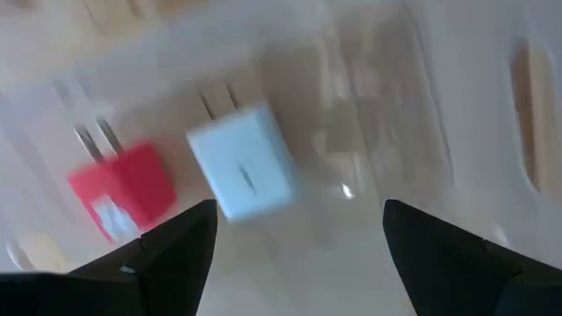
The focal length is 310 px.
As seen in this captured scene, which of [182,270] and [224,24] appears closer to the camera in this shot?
[182,270]

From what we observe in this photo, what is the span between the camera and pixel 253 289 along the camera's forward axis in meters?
0.20

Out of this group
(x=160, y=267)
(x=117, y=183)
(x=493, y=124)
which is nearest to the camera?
(x=160, y=267)

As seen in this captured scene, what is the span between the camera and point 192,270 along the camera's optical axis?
8.2 centimetres

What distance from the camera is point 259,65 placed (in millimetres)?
154

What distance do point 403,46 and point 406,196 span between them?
0.264ft

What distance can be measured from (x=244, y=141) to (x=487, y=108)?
0.413ft

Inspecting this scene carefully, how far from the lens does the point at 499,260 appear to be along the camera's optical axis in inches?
2.50

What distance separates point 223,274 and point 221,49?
0.13 m

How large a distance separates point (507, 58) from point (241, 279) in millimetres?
191

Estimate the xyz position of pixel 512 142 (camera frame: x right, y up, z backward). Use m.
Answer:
(0.124, 0.008, -0.162)

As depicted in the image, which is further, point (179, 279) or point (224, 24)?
point (224, 24)

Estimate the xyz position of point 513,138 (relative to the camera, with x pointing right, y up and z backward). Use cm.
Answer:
(12.4, 1.1, -16.1)

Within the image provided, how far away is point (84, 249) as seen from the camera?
190mm

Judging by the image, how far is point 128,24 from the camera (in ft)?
0.49

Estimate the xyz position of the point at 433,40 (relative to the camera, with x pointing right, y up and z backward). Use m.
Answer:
(0.074, 0.057, -0.148)

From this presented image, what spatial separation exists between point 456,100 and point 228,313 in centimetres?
18.9

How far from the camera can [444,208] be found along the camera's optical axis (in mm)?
174

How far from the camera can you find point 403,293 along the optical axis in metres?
0.19

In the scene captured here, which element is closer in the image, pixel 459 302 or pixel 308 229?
pixel 459 302

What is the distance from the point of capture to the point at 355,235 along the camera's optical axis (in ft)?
0.59

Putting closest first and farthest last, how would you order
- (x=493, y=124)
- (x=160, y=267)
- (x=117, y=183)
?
(x=160, y=267), (x=117, y=183), (x=493, y=124)
